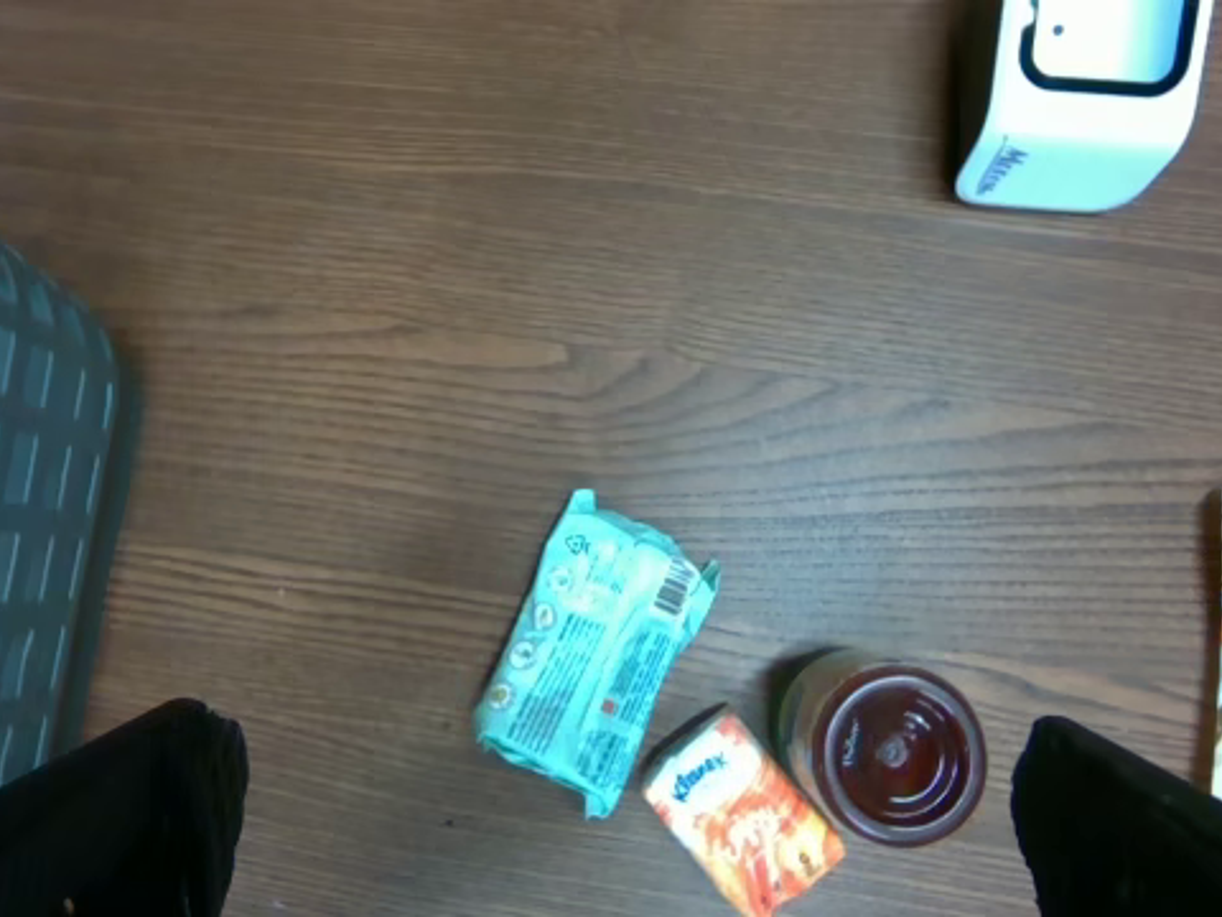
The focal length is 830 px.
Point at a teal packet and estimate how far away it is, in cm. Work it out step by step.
Location: (614, 607)
Edges: (534, 771), (650, 528)
Span in pixels = √((650 − 534)² + (771 − 528)²) = 269 px
Actual span ≈ 11.5 cm
Depth = focal length × actual span ÷ span in pixels = 830 × 11.5 ÷ 269 = 35.5 cm
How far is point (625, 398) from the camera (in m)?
0.402
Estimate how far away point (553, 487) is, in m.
0.395
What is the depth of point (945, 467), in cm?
39.5
